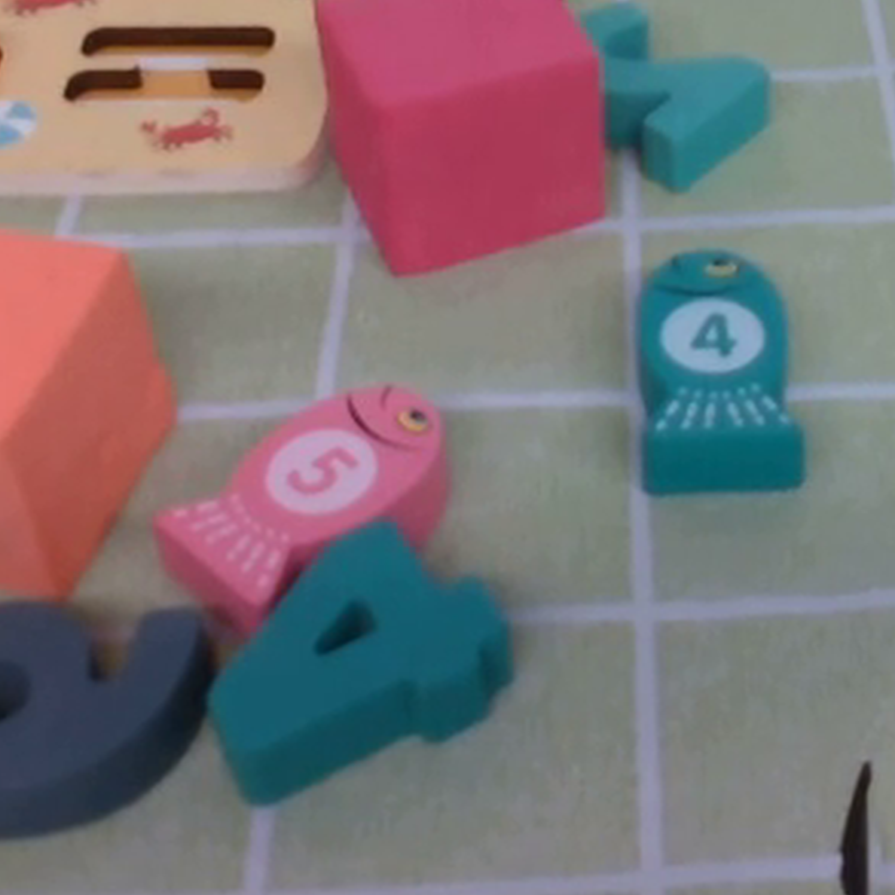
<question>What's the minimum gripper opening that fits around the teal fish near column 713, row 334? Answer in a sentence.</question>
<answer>The breadth of the teal fish near column 713, row 334 is about 2.2 cm.</answer>
